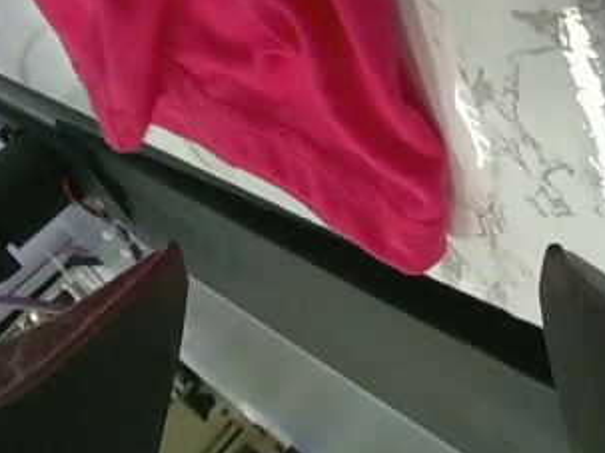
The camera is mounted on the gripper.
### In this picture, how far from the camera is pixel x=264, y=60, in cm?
19.5cm.

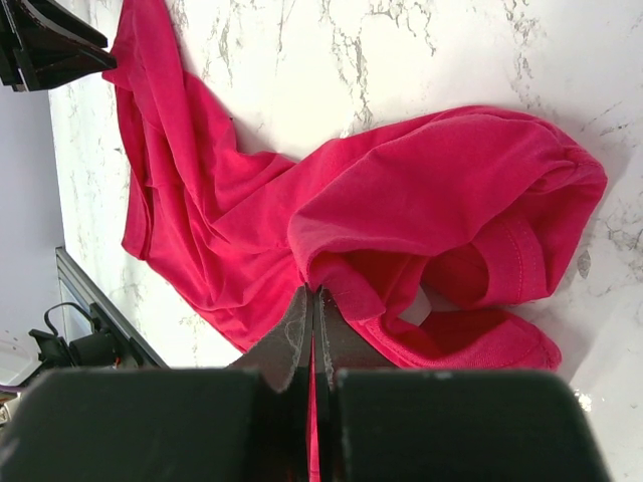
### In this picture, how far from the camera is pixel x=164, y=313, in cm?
53.5cm.

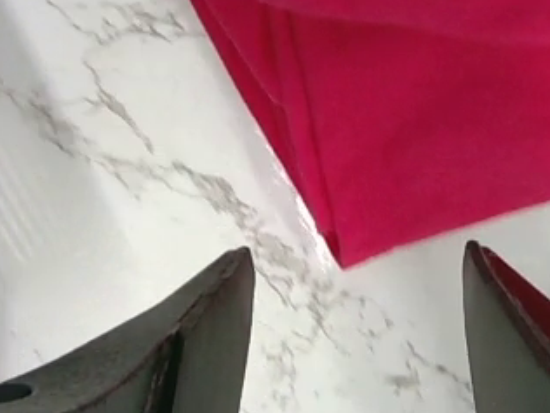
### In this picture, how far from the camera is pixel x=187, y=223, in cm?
26.2cm.

